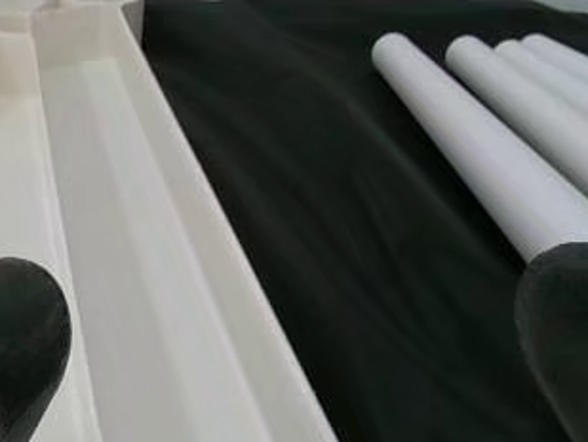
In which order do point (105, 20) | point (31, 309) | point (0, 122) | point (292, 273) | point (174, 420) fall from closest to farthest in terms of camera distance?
point (31, 309)
point (174, 420)
point (292, 273)
point (0, 122)
point (105, 20)

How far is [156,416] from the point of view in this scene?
0.650 ft

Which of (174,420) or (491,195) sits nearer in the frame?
(174,420)

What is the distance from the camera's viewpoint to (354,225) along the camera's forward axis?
1.015ft

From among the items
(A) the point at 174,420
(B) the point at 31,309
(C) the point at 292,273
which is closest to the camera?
(B) the point at 31,309

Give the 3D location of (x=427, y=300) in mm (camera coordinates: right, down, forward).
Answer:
(45, 27, 271)

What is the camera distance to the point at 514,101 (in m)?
0.443

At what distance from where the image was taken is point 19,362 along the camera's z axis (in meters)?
0.080

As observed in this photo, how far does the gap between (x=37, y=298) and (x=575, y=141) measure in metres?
0.347

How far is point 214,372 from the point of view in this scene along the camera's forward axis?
219mm

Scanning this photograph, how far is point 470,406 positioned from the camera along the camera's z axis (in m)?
0.222

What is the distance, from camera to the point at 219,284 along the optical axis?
0.245 metres

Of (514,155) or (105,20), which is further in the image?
(105,20)

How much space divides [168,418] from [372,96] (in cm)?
28.9

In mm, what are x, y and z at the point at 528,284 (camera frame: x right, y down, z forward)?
(30, 8, 101)

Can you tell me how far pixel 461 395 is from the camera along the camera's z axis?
0.739ft

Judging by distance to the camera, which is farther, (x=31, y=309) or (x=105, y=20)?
(x=105, y=20)

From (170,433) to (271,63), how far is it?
0.302 meters

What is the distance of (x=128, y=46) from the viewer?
0.412 meters

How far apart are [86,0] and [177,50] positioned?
0.210 feet

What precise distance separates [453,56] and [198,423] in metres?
0.381

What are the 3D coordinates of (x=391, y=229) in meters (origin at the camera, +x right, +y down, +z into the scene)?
(0.038, 0.003, 0.310)

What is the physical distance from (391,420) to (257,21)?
1.196 ft
